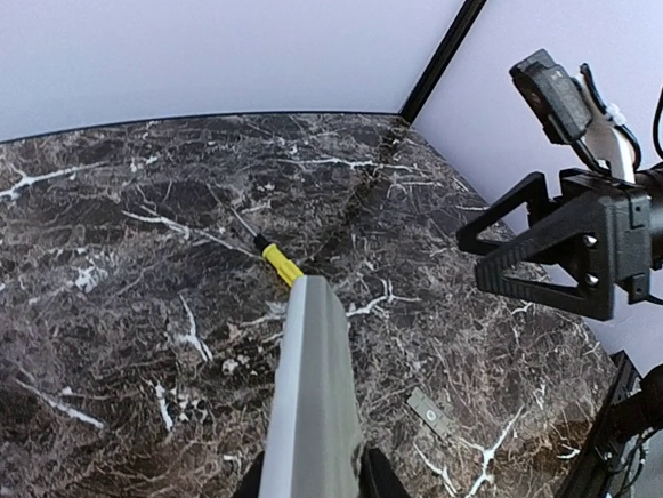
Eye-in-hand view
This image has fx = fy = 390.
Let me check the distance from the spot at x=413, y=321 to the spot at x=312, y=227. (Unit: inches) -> 6.6 in
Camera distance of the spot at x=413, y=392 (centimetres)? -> 38.1 cm
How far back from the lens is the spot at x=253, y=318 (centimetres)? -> 36.8 cm
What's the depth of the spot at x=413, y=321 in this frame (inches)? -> 17.8 in
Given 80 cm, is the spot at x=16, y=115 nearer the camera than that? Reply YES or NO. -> YES
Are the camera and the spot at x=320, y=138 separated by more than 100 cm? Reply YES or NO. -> NO
